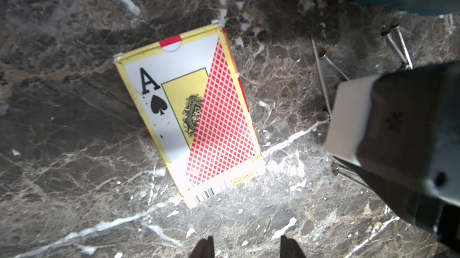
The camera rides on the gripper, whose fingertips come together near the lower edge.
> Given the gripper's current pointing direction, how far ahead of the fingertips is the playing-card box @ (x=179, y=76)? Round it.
0.06 metres
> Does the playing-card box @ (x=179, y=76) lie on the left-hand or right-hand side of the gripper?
left
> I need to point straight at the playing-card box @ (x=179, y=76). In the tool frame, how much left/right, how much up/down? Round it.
0.04 metres left and 0.06 metres up
